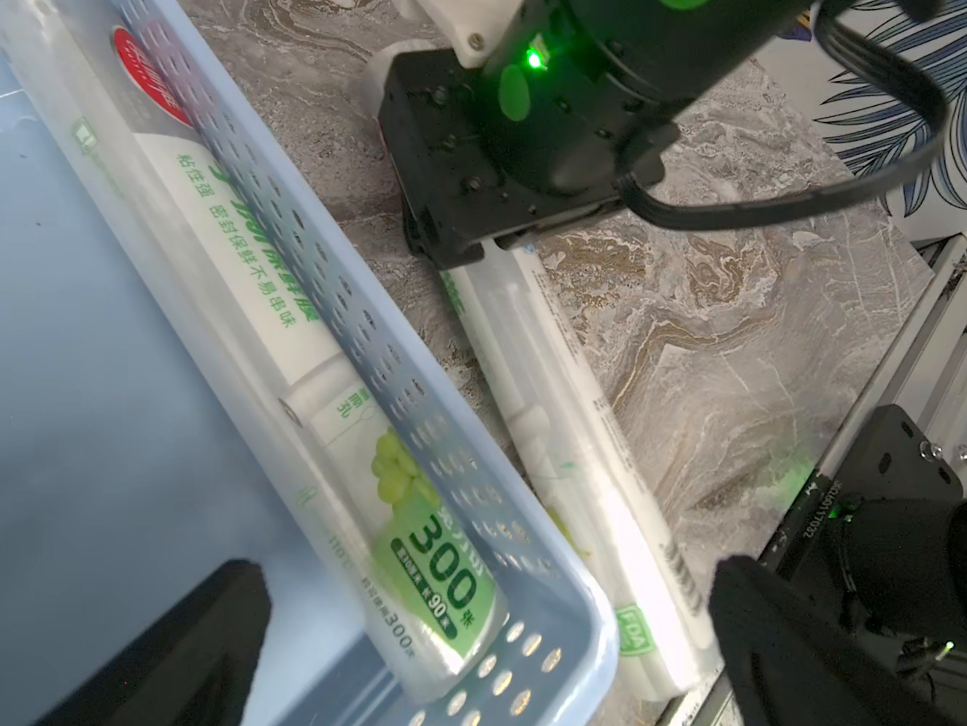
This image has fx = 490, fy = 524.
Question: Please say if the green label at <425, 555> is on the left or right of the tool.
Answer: Left

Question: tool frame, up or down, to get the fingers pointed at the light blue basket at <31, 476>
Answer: Down

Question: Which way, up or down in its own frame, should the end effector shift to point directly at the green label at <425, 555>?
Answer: Down

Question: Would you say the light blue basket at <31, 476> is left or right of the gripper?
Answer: Left

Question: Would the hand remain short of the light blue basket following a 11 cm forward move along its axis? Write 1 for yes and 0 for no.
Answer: 0

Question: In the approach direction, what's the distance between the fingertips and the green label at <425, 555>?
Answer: 6.2 cm

